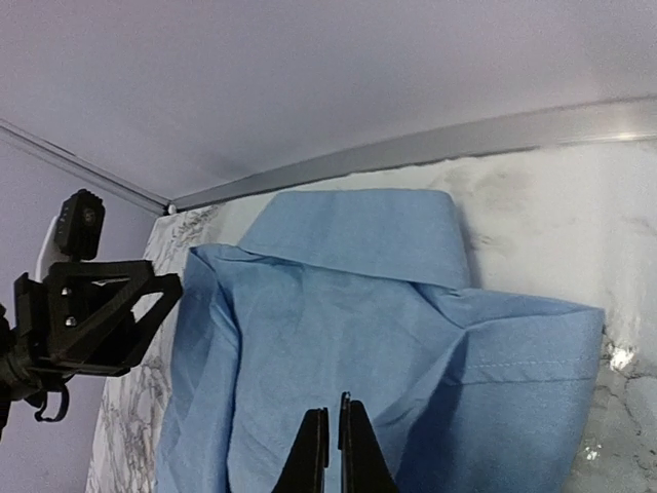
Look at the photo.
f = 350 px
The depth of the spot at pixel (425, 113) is 17.2 cm.
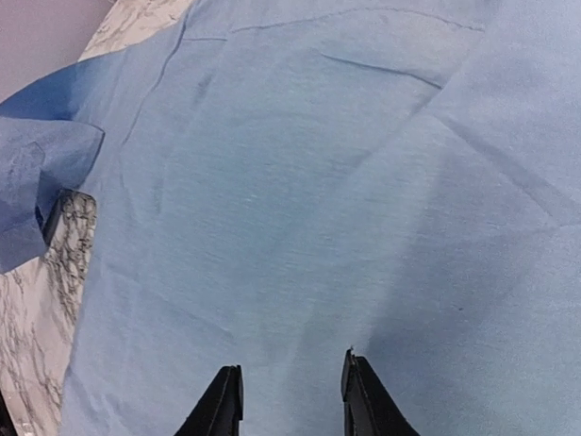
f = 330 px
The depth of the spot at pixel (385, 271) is 12.5 cm.
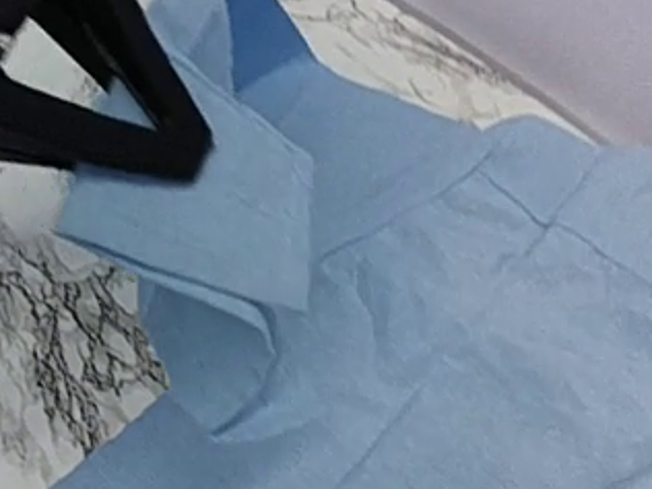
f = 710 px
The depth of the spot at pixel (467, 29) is 57.8 cm.
